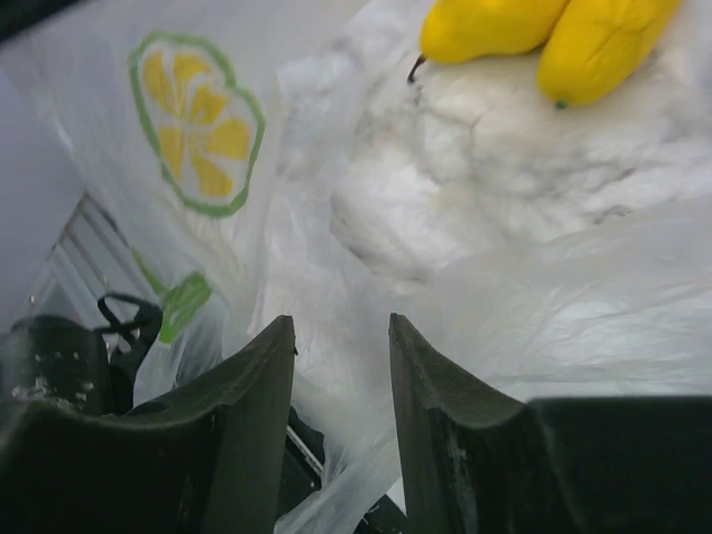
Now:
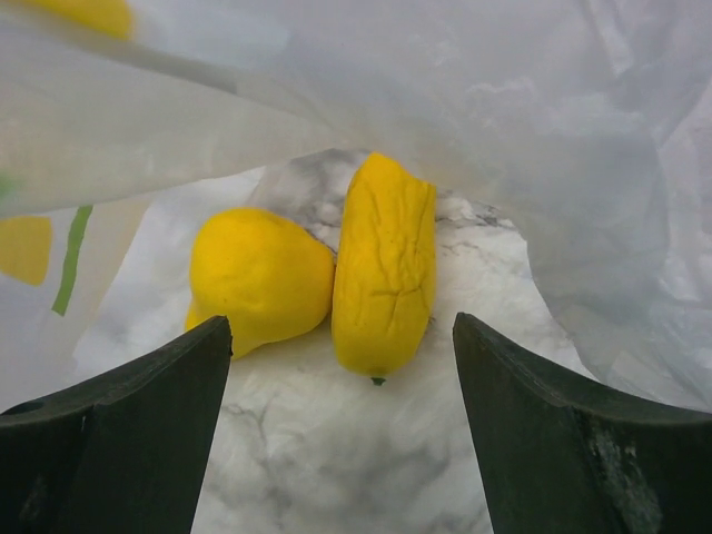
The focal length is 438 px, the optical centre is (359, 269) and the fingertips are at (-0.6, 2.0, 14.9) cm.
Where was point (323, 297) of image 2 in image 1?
[549, 19]
